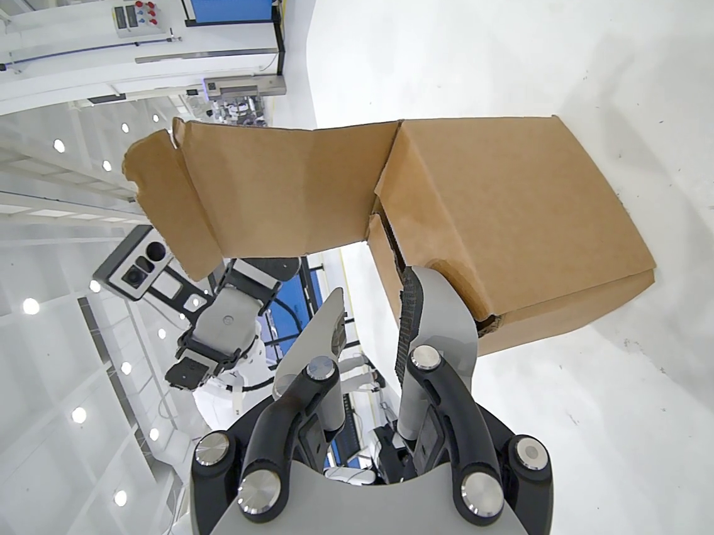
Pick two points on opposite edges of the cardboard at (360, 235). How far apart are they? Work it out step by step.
Physical size ≈ 18.2 cm
Opposite edges: (164, 237), (638, 234)
Apparent size = √((638 - 164)² + (237 - 234)²) = 474 px
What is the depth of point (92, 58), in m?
2.384
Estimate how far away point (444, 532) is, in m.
0.053
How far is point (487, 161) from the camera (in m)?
0.110
